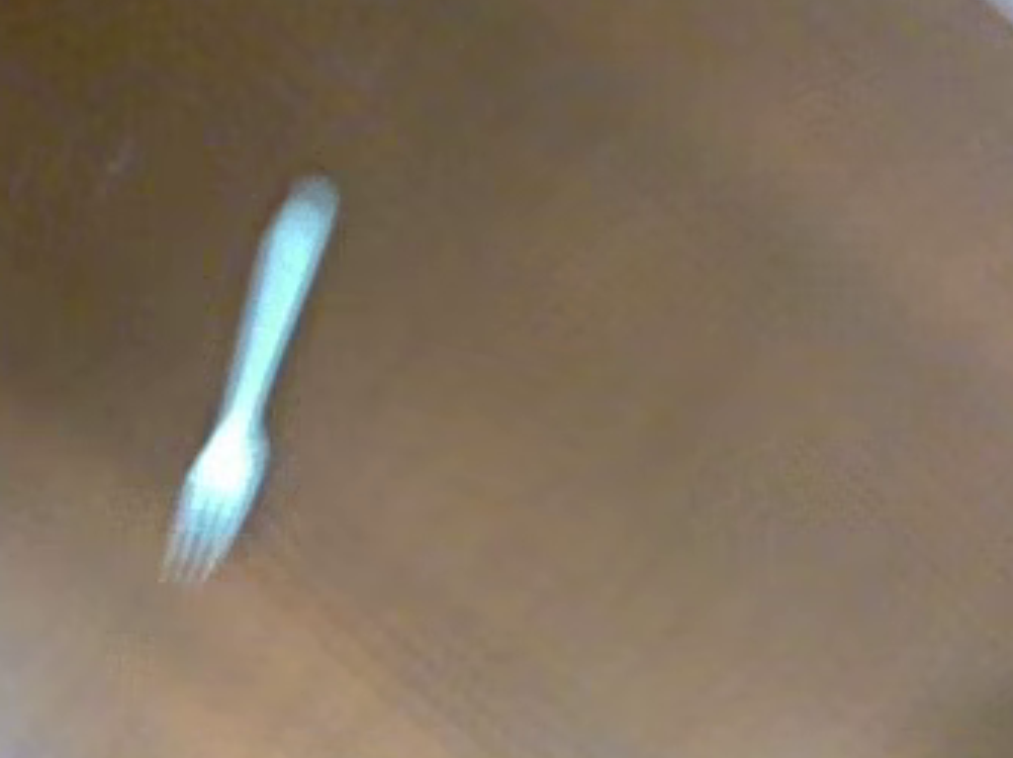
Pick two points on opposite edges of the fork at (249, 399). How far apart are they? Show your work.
Real size ≈ 18.0 cm
Edges: (193, 577), (319, 178)
Size in pixels = √((319 - 193)² + (577 - 178)²) = 418 px
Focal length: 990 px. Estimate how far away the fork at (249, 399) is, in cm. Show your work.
Distance = focal length · real size / size in pixels = 990 · 18.0 / 418 = 42.6 cm
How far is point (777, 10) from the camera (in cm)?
43.5
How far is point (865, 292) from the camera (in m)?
0.432
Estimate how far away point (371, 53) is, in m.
0.429
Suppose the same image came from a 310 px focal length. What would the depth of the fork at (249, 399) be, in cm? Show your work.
Distance = focal length · real size / size in pixels = 310 · 18.0 / 418 = 13.3 cm
